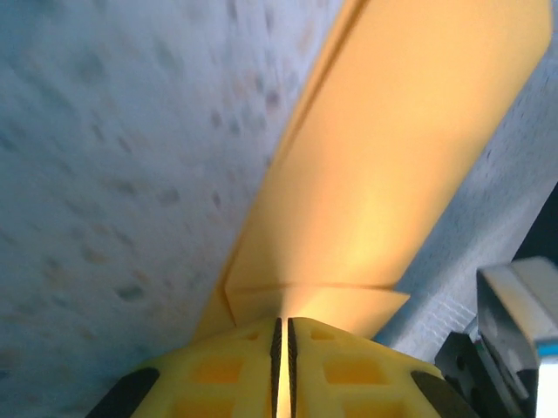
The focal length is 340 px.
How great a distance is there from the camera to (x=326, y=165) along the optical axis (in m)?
0.077

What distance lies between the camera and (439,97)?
0.327 ft

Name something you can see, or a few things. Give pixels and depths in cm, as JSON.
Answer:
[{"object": "paper", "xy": [392, 157], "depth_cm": 9.6}]

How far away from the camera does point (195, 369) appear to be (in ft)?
0.217

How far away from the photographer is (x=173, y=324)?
0.067 metres

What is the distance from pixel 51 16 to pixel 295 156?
0.146 feet

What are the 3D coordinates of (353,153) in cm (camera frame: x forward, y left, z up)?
(8.2, -1.8, 1.3)

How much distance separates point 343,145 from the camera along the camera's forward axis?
78mm

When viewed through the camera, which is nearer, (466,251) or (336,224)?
(336,224)

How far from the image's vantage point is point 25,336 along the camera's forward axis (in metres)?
0.048

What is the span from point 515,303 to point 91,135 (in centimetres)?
13.0

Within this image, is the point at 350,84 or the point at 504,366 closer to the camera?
the point at 350,84

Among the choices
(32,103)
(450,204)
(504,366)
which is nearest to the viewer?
(32,103)

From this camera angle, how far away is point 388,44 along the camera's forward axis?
0.236ft

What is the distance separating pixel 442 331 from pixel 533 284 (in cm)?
25.8

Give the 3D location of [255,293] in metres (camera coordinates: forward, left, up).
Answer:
(0.081, 0.005, -0.020)

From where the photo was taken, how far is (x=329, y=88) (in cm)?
6.6

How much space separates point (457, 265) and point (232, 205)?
0.224 m
